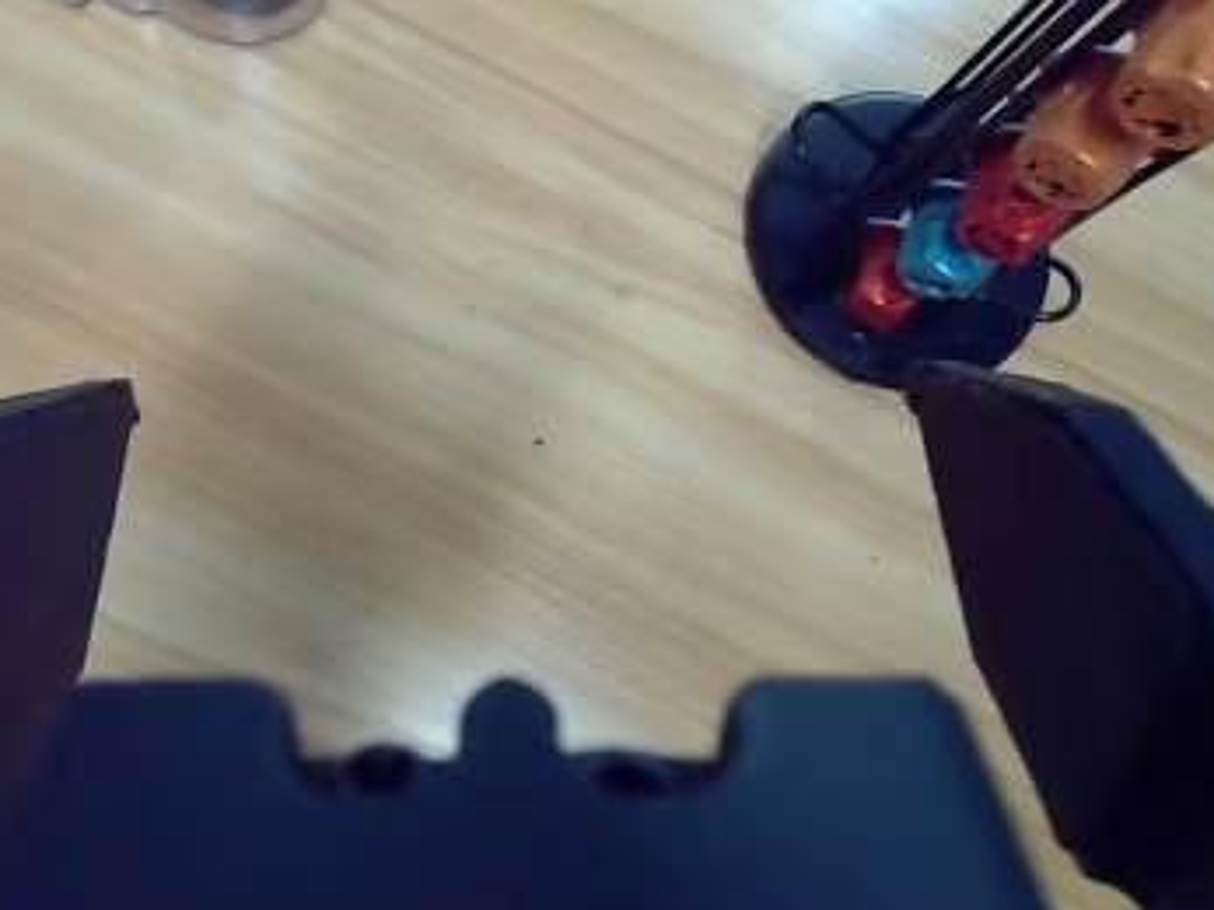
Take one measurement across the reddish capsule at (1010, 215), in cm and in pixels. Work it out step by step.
Real size ≈ 2.5 cm
Endpoints: (973, 178), (1042, 248)
Size in the image = √((1042 − 973)² + (248 − 178)²) = 98 px
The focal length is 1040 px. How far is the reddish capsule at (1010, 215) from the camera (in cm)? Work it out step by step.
Distance from the camera = focal length × real size / size in the image = 1040 × 2.5 / 98 = 26.5 cm
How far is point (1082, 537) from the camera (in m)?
0.087
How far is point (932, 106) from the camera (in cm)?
34.3
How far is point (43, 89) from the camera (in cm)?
34.1
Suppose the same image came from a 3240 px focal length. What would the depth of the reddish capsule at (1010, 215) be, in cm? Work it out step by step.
Distance from the camera = focal length × real size / size in the image = 3240 × 2.5 / 98 = 82.7 cm
